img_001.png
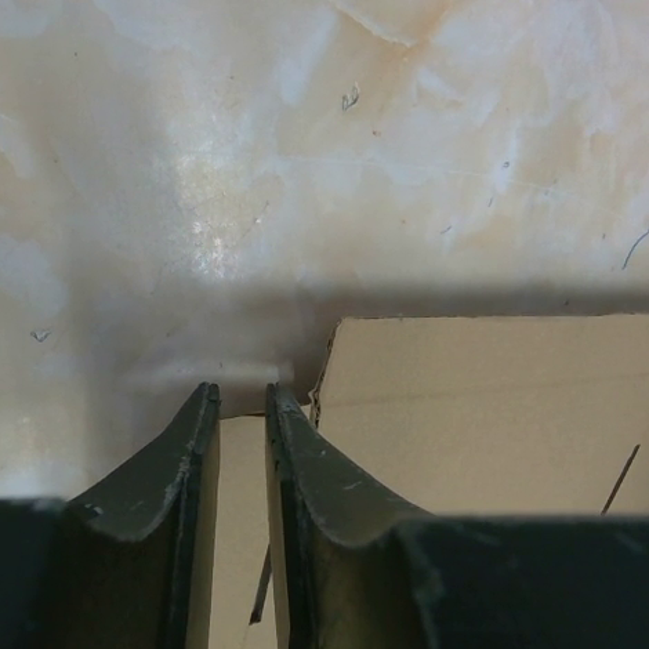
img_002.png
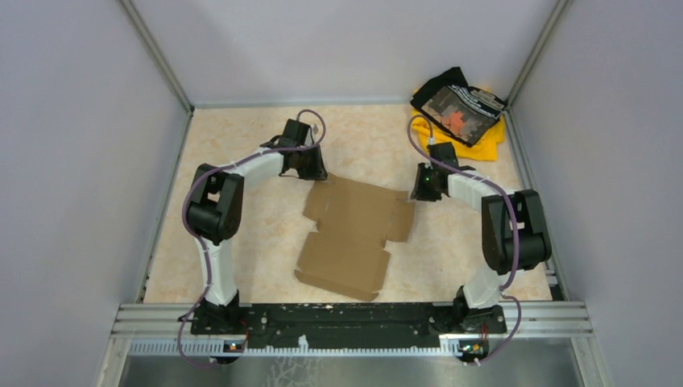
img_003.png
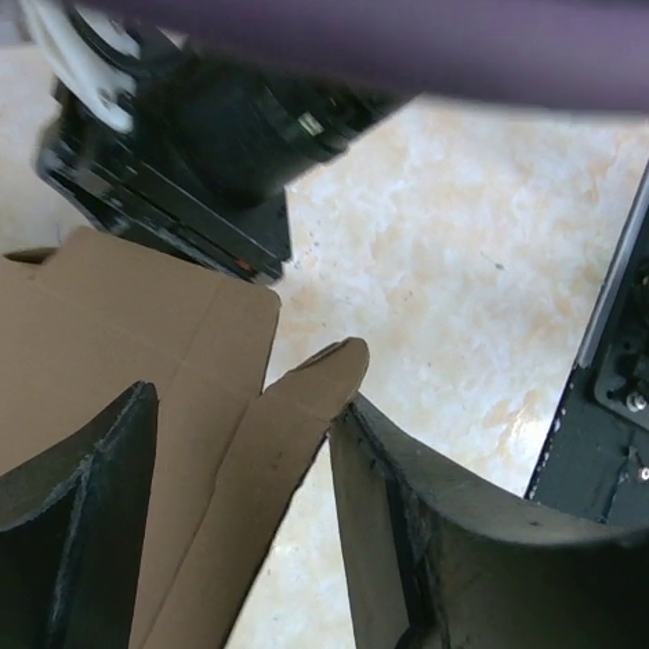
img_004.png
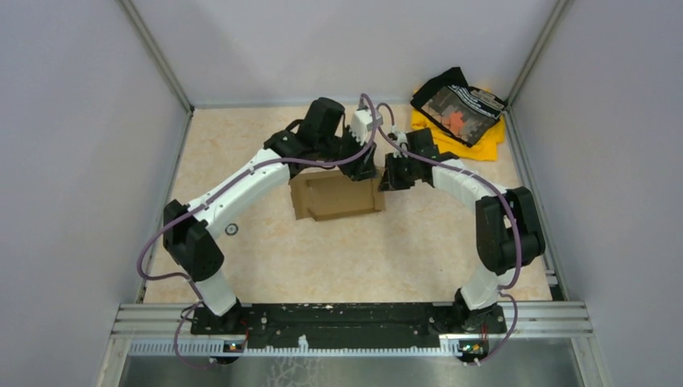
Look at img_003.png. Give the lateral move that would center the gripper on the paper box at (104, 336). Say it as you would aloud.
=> five centimetres to the left
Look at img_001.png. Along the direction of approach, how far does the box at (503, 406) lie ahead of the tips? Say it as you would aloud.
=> four centimetres
